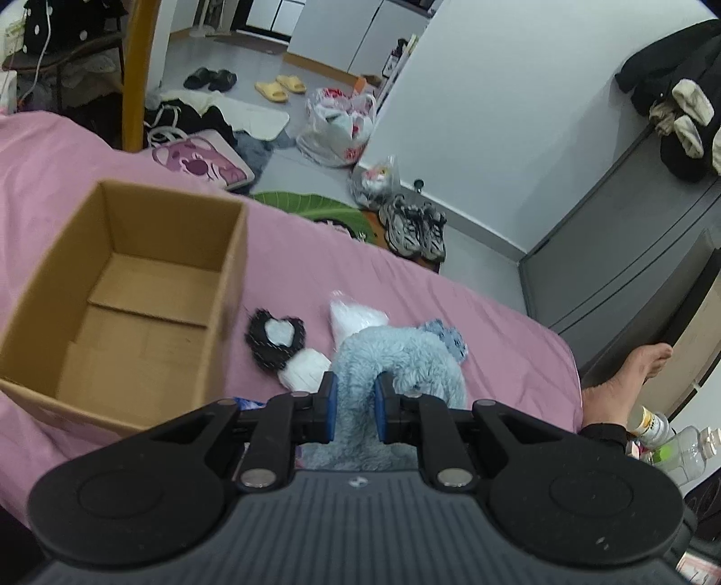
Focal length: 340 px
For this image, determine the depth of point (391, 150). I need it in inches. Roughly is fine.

49 inches

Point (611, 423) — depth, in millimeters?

360 millimeters

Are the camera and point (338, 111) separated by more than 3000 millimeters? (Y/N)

N

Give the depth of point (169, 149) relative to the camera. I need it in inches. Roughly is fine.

34 inches

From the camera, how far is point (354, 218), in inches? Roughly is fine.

46 inches

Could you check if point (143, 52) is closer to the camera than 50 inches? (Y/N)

Y

